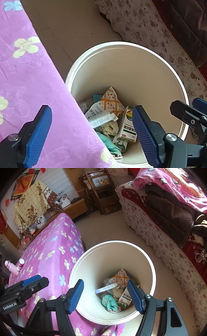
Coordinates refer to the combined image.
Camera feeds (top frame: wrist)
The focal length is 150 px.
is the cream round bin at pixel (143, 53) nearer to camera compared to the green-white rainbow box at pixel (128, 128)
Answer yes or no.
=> Yes.
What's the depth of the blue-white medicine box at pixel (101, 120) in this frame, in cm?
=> 41.1 cm.
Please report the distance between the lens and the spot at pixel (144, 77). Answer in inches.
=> 15.2 in.
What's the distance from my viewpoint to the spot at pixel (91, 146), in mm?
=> 138 mm.
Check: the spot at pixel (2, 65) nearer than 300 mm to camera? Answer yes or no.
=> Yes.
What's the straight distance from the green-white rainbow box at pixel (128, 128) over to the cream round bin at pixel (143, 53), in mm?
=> 210 mm.
